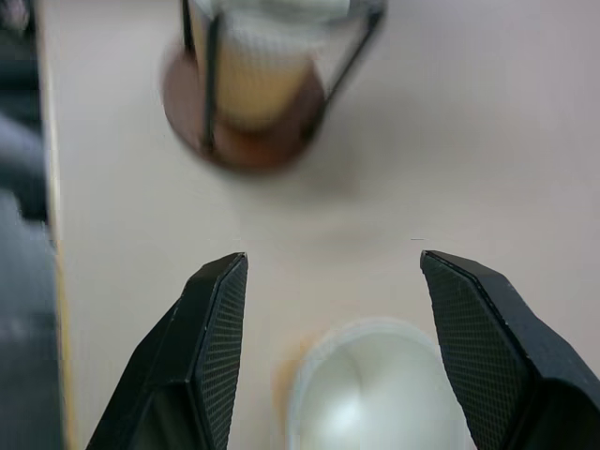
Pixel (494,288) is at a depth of 74 millimetres.
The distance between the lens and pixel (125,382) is 60 millimetres.
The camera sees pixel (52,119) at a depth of 213 millimetres.
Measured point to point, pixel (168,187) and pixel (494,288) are 192 millimetres apart.
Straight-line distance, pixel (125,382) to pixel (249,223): 172 millimetres.
